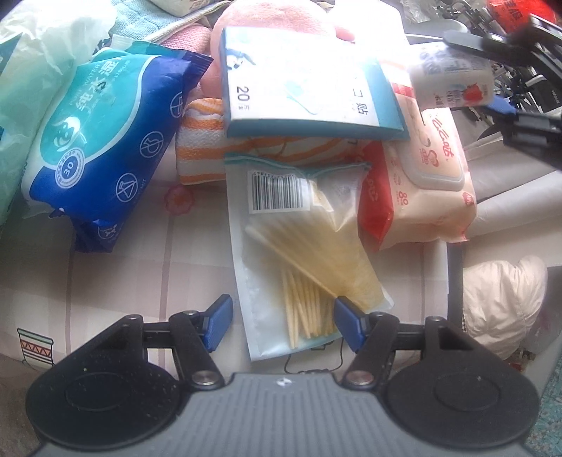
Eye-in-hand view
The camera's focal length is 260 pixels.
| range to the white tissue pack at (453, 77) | 15cm |
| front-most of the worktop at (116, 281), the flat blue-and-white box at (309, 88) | The flat blue-and-white box |
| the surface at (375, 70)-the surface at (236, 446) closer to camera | The surface at (236, 446) |
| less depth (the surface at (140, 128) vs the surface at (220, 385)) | The surface at (220, 385) |
